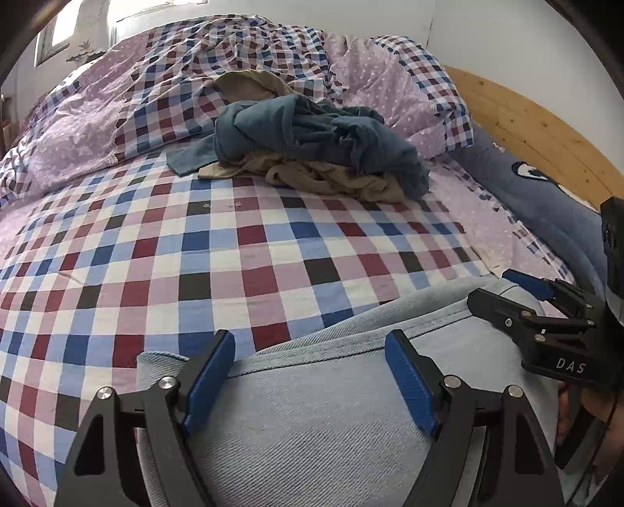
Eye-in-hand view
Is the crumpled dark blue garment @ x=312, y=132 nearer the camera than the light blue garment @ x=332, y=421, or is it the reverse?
light blue garment
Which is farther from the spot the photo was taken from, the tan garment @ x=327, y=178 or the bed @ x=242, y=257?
tan garment
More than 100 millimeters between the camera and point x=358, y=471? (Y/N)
N
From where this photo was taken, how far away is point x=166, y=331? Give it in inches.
5.4
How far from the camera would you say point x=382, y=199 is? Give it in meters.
0.293
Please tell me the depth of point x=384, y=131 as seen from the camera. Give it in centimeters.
25.0
